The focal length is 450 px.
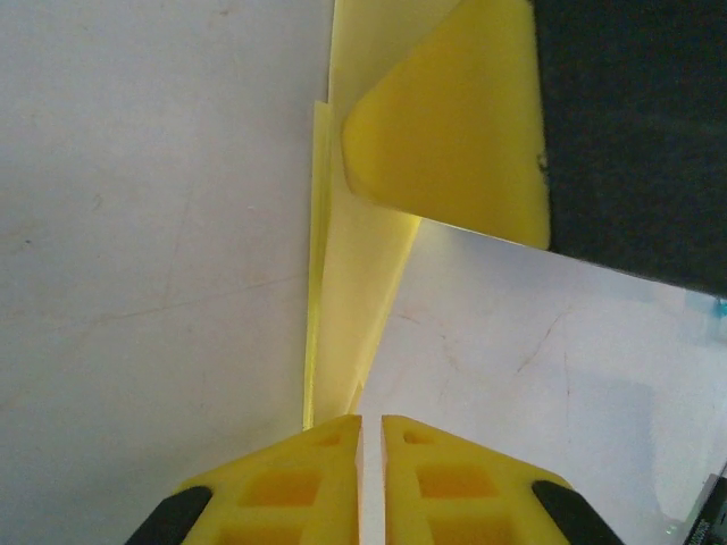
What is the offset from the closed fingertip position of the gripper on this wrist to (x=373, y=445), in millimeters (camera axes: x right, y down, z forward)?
(0, 2, 0)

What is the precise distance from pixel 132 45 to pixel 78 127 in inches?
0.64

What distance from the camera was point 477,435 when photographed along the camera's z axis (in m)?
0.144

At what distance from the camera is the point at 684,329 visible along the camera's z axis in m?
0.294

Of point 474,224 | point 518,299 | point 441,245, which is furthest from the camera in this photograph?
point 518,299

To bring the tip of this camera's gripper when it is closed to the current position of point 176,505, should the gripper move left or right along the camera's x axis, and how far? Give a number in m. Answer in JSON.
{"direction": "left", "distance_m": 0.026}

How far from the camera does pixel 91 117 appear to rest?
0.225 ft

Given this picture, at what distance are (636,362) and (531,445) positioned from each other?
10.9cm

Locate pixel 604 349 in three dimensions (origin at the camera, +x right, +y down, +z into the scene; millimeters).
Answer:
(113, 36, 208)

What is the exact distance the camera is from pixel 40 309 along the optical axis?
0.218 ft

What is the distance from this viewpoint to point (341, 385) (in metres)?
0.105

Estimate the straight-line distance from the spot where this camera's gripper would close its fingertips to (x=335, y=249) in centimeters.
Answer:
4.1

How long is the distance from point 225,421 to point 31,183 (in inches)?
2.07

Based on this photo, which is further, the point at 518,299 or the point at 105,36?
the point at 518,299

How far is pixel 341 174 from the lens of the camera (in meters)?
0.099

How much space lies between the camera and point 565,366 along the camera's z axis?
0.182 meters

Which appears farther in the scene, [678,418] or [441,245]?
[678,418]

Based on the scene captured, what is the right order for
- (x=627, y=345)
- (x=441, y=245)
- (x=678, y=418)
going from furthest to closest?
(x=678, y=418) → (x=627, y=345) → (x=441, y=245)

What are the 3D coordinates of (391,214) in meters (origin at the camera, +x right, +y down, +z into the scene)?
(0.007, -0.014, 0.110)

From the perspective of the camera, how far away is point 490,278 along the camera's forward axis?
142mm

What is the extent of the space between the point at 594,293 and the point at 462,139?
16.4 centimetres

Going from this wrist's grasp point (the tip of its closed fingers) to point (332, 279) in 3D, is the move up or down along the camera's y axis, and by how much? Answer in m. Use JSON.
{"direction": "up", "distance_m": 0.033}

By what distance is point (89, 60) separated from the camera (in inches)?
2.67

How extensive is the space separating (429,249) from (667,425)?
0.865 feet

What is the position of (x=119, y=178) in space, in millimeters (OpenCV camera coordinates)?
(-40, -15, 72)

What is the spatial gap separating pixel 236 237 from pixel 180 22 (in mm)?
38

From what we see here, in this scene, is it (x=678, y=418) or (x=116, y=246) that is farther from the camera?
(x=678, y=418)
